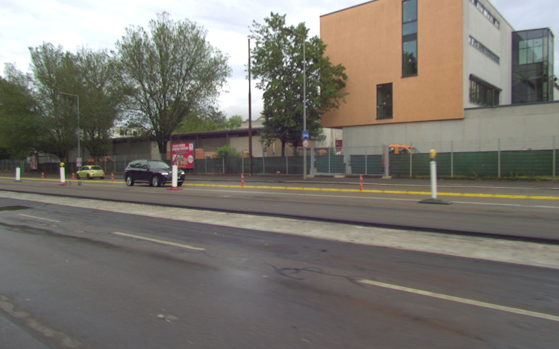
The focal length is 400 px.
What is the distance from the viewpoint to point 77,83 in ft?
162

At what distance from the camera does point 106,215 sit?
12.5 meters

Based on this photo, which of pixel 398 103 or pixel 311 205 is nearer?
pixel 311 205

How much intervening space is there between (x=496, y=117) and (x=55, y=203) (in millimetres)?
27550

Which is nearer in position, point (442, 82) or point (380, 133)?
point (442, 82)

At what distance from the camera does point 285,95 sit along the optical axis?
102 feet

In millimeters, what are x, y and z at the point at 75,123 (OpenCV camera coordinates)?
(-25882, -6337, 48596)

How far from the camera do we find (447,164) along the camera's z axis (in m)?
25.1

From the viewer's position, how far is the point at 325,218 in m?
9.90

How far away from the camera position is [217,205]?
13585mm

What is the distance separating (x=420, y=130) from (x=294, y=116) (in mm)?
9845

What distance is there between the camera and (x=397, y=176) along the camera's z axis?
27.1 m

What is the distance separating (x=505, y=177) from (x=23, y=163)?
77.3 m

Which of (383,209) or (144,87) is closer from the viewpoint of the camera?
(383,209)

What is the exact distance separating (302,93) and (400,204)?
20893 mm

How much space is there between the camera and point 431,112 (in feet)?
100

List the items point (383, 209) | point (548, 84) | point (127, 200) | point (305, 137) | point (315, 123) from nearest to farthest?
point (383, 209) → point (127, 200) → point (305, 137) → point (315, 123) → point (548, 84)

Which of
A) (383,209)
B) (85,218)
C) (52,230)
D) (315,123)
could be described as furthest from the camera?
(315,123)

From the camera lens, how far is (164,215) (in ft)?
39.1

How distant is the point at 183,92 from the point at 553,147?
3079 cm

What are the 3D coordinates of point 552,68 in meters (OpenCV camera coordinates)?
(27.71, -10.54, 41.93)

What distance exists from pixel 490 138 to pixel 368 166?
847 cm

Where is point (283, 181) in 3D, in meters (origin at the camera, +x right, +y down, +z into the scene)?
(0.24, 0.51, 30.78)
